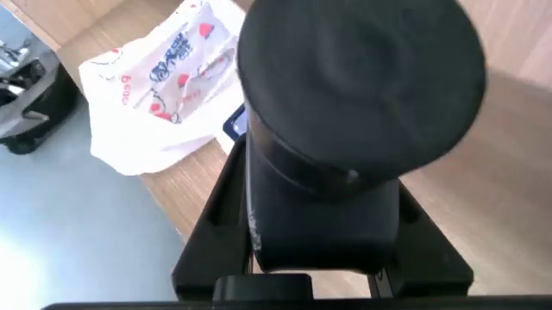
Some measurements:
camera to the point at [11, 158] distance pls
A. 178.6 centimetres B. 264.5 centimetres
A. 178.6 centimetres
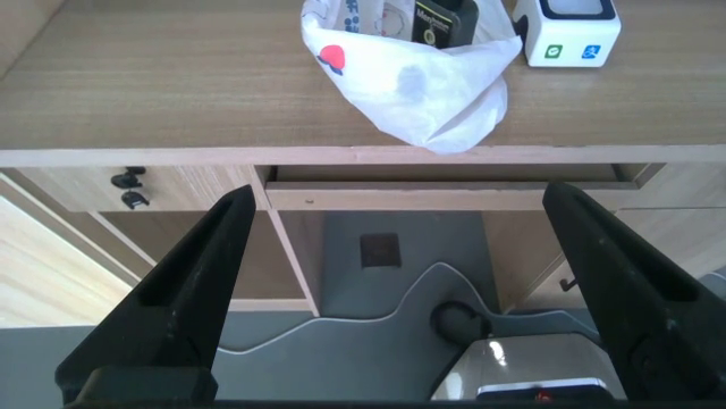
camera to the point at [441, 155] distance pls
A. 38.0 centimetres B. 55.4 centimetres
A. 38.0 centimetres
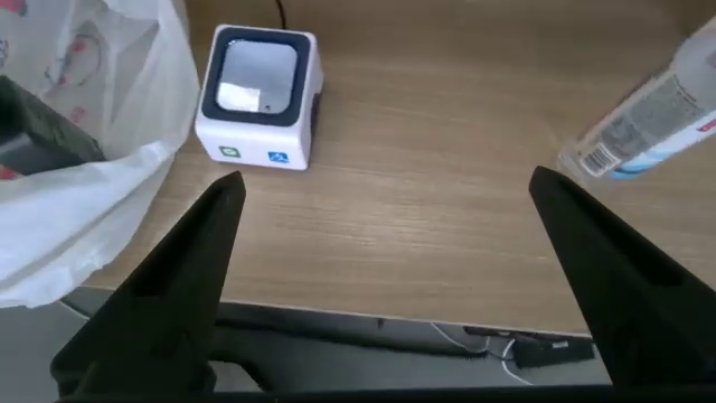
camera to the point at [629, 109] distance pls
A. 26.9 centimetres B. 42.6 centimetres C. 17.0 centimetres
A. 26.9 centimetres
